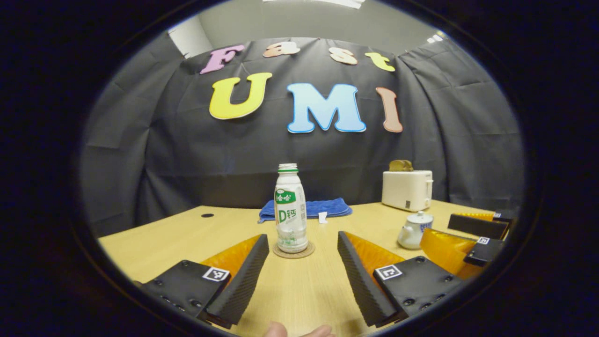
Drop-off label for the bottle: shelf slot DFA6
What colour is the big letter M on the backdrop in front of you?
The letter M is light blue.
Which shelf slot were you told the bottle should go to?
Slot DFA6
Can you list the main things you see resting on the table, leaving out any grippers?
Bottle, coaster, cloth, toaster, small white pot
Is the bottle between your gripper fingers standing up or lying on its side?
The bottle is standing upright.
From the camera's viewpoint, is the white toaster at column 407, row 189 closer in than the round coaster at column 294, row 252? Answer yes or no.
no
